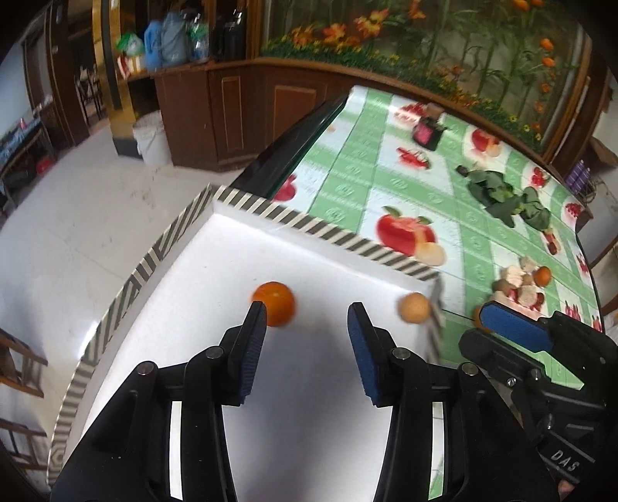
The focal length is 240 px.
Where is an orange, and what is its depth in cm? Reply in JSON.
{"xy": [275, 303], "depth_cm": 15.9}
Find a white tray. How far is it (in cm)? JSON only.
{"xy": [155, 247], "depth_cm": 15.2}
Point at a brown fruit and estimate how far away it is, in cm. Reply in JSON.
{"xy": [414, 307], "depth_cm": 17.8}
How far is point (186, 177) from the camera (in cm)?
141.6
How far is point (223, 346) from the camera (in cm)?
8.5
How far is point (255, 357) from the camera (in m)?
0.09
